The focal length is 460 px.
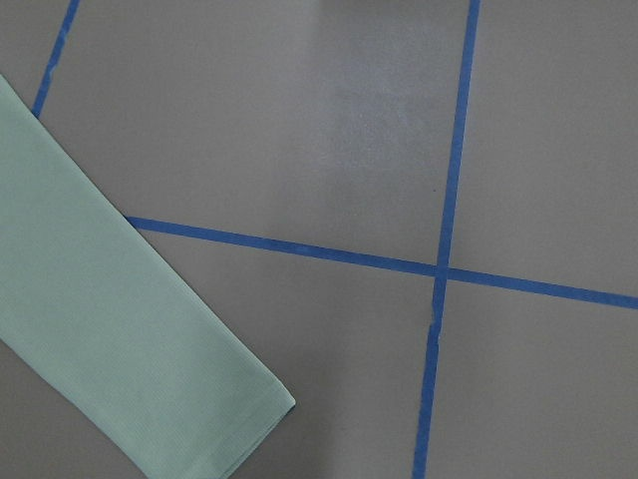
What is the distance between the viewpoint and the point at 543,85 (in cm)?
42.8

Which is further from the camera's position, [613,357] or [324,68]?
[324,68]

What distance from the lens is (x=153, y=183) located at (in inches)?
16.69

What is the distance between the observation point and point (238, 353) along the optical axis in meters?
0.387

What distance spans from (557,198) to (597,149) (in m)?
0.061

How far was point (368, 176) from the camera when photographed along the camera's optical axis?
416 millimetres

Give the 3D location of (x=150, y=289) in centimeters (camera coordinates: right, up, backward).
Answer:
(-14.8, -4.5, -40.2)

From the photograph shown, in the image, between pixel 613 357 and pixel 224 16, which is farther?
pixel 224 16

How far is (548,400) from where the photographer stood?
368mm

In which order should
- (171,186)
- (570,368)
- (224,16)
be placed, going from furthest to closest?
1. (224,16)
2. (171,186)
3. (570,368)

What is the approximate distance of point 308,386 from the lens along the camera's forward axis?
0.378 m

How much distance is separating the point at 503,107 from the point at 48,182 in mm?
428

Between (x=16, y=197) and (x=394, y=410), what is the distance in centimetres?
38.8

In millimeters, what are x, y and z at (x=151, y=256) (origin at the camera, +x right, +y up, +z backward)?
(-150, -17, -408)

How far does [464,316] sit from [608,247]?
0.455 feet

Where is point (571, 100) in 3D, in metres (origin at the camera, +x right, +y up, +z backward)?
(0.232, 0.127, -0.424)

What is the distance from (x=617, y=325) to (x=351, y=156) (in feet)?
0.869

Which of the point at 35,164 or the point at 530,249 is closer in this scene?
the point at 530,249

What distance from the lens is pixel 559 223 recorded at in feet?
1.310

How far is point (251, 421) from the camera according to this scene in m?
0.374

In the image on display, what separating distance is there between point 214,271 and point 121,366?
11.0cm

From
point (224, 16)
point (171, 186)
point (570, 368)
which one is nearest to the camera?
point (570, 368)

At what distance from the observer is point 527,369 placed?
1.227ft
